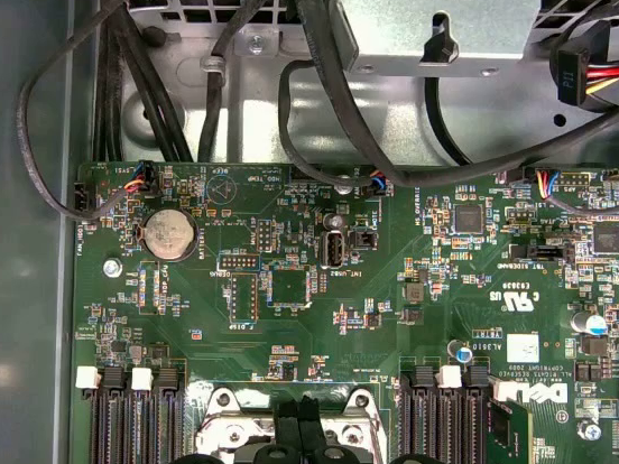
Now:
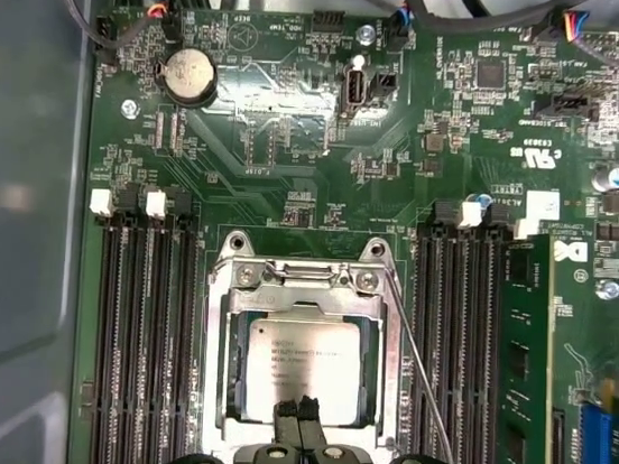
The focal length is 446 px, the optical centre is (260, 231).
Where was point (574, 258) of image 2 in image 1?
[555, 399]
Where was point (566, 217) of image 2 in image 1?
[546, 359]
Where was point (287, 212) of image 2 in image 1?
[272, 366]
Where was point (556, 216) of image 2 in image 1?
[536, 359]
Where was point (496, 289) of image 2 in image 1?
[479, 438]
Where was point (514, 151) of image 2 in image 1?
[493, 296]
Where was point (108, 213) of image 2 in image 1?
[94, 387]
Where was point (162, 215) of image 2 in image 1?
[147, 389]
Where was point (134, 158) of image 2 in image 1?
[118, 317]
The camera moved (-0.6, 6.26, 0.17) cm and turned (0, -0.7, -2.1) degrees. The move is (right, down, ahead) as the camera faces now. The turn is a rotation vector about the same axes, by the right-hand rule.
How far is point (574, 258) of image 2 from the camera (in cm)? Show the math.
In image 1: (555, 399)
Lens distortion: small
Corrected for the turn = (555, 399) rotated by (0, 0.7, 2.1) degrees = (556, 411)
Disparity in y = 411 - 258 = 153 px
Pixels from centre = 411 - 231 = 180 px
Depth = (focal length * move down - pixels from centre * move ahead) / disparity = (446 * 6.26 - 180 * 0.17) / 153 = (2791.96 - 30.6) / 153 = 2761.36 / 153 = 18.0 cm
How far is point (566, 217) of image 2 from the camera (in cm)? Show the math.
In image 1: (546, 359)
Lens distortion: small
Corrected for the turn = (546, 359) rotated by (0, 0.7, 2.1) degrees = (549, 371)
Disparity in y = 371 - 217 = 154 px
Pixels from centre = 371 - 231 = 140 px
Depth = (focal length * move down - pixels from centre * move ahead) / disparity = (446 * 6.26 - 140 * 0.17) / 154 = (2791.96 - 23.8) / 154 = 2768.16 / 154 = 18.0 cm
